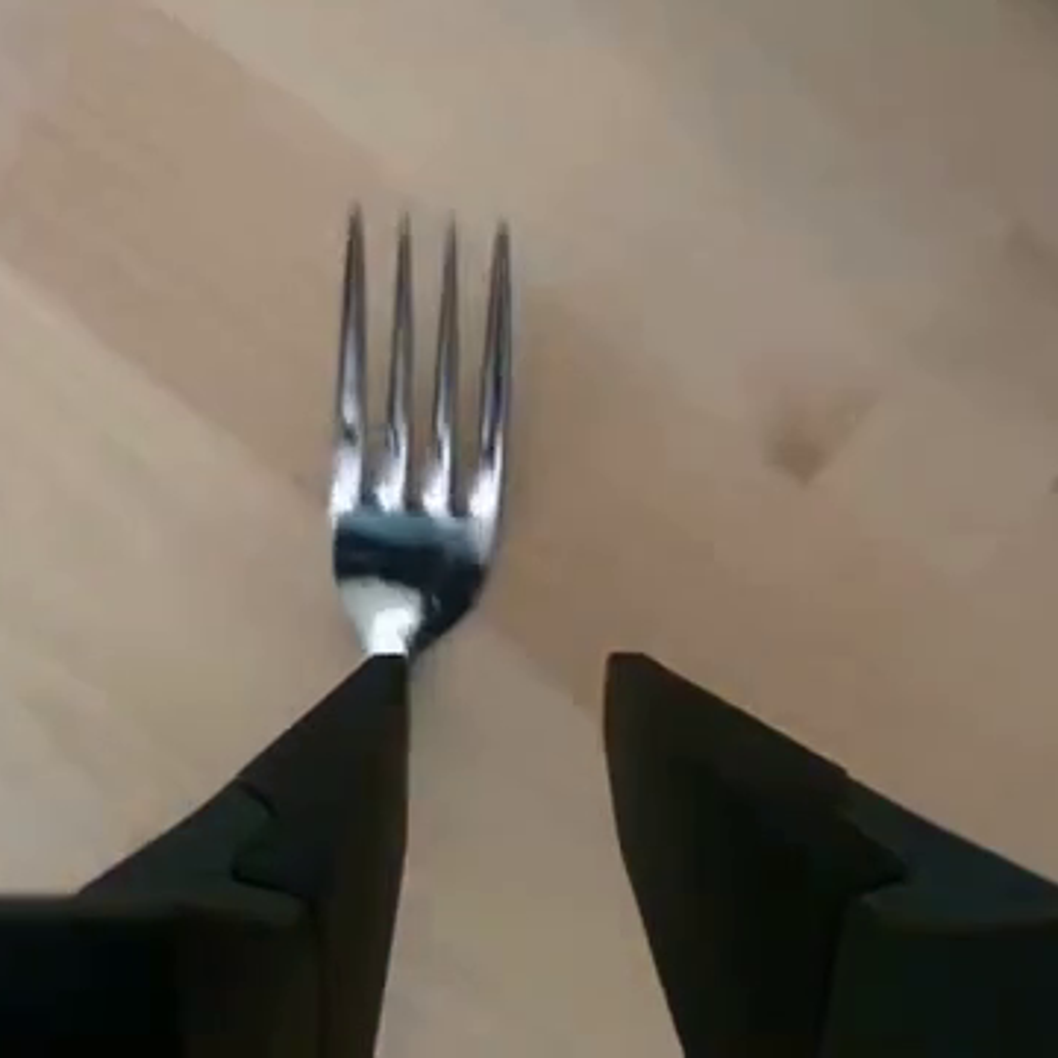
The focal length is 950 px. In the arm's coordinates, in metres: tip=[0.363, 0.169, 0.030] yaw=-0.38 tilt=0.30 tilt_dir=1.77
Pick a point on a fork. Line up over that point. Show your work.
Fork: pixel (415, 530)
Where the gripper would land: (536, 623)
Error right in the picture ≈ -0.018 m
Error up in the picture ≈ 0.014 m
Picture right, in the arm's axes = (cos(yaw), sin(yaw)) = (cos(-0.38), sin(-0.38)) = (0.929, -0.371)
Picture up, in the arm's axes = (-sin(yaw), cos(yaw)) = (0.371, 0.929)
Move = error right * picture right + error up * picture up = -0.018 * (0.929, -0.371) + 0.014 * (0.371, 0.929) = (-0.012, 0.020) m
New position = tip + move = (0.363, 0.169) + (-0.012, 0.020) = (0.351, 0.189) m
Length of the move = sqrt((-0.012)^2 + 0.020^2) = 0.023 m
Already lined up (within 0.02 m)? 0.023 >= 0.02, so no
